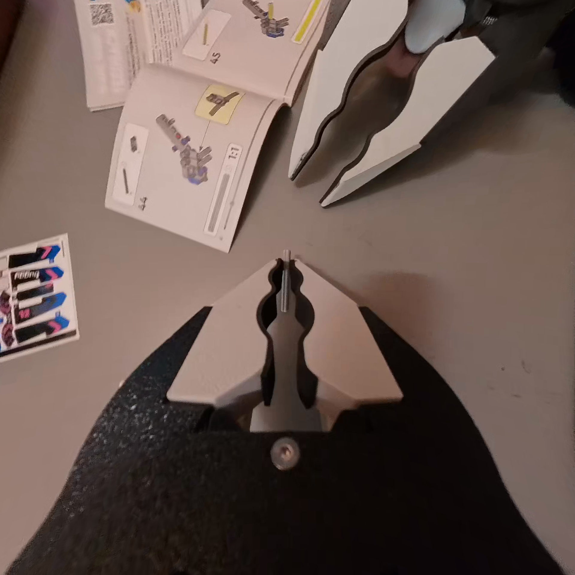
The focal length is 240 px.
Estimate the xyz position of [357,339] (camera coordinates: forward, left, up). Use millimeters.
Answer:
(83, -24, -18)

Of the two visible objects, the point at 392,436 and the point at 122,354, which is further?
the point at 122,354

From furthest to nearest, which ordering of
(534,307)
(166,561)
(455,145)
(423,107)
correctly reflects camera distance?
(455,145) → (534,307) → (423,107) → (166,561)

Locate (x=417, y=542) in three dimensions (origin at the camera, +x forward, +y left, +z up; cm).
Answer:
(3.9, -2.1, -4.2)

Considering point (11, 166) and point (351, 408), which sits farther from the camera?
point (11, 166)

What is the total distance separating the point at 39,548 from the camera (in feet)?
0.13

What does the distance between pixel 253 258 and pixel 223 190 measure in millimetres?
51

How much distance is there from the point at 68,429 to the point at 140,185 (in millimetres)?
170

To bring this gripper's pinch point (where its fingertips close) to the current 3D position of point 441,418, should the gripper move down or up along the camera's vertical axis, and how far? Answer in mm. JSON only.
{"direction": "down", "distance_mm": 47}

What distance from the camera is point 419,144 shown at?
13.1 centimetres

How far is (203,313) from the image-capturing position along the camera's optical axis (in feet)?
0.30

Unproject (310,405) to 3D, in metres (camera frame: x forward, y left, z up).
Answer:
(0.077, -0.007, -0.038)

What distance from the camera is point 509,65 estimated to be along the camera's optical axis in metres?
0.11

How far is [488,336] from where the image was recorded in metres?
0.15

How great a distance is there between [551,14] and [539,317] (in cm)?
15.1

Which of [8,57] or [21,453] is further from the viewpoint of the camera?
[8,57]

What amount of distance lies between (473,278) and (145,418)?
190 mm

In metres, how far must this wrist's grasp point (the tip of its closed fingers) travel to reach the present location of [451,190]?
0.13

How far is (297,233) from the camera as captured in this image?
17.1cm

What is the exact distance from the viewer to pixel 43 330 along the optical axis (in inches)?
6.61

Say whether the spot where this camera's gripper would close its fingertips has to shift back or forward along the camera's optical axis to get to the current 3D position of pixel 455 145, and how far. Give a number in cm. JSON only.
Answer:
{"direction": "forward", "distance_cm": 2.3}

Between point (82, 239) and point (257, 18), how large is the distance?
0.750 feet

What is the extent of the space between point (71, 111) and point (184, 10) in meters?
0.13

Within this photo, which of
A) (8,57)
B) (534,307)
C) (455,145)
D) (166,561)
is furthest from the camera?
(8,57)

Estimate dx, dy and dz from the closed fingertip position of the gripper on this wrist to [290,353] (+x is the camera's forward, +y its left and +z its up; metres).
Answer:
(0.005, -0.002, -0.057)

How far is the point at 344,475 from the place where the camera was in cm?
4.7

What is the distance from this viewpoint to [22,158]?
0.19m
